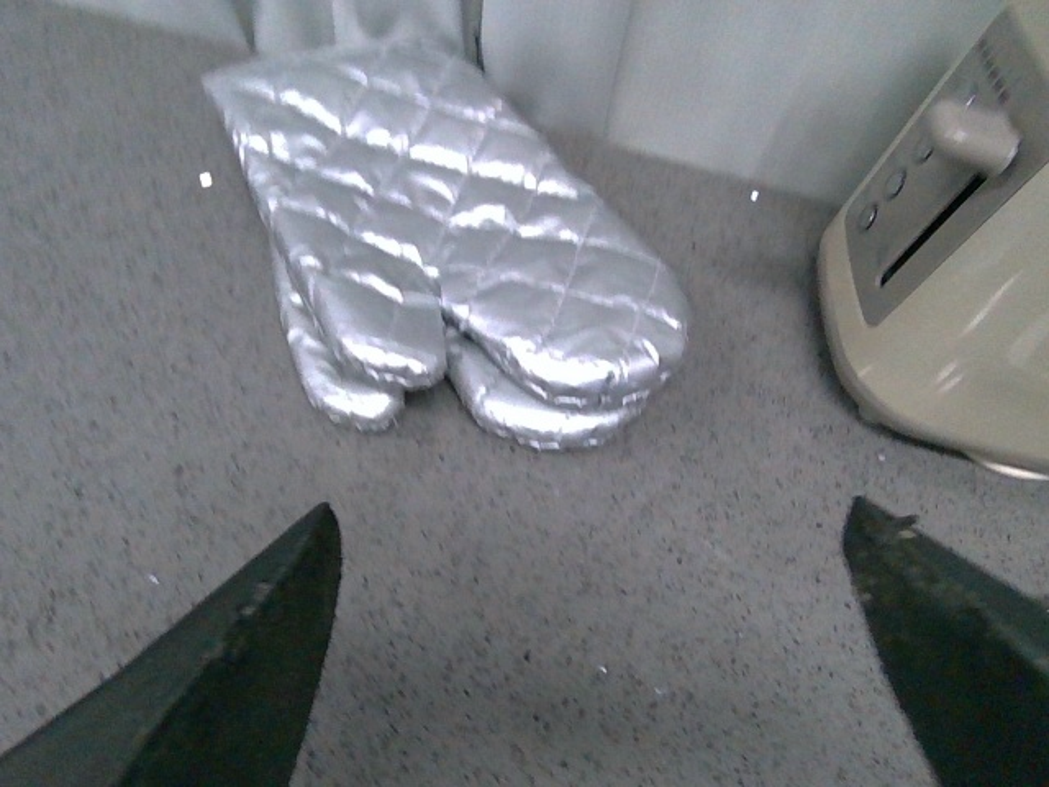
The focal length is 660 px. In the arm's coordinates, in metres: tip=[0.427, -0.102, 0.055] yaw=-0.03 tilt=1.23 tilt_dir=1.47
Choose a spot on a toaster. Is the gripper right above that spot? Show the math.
Toaster: at (935, 254)
Going straight down, the gripper lands at: (457, 745)
Offset right in the picture: about 0.171 m
Offset up in the picture: about 0.168 m
Picture right, in the arm's axes = (cos(yaw), sin(yaw)) = (cos(-0.03), sin(-0.03)) = (1.000, -0.030)
Picture up, in the arm's axes = (-sin(yaw), cos(yaw)) = (0.030, 1.000)
Move = offset right * picture right + offset up * picture up = 0.171 * (1.000, -0.030) + 0.168 * (0.030, 1.000) = (0.176, 0.163) m
Goal = tip + move = (0.427, -0.102) + (0.176, 0.163) = (0.603, 0.061) m
Distance to move = sqrt(0.176^2 + 0.163^2) = 0.240 m
Lined up (within 0.02 m)? 0.240 >= 0.02, so no
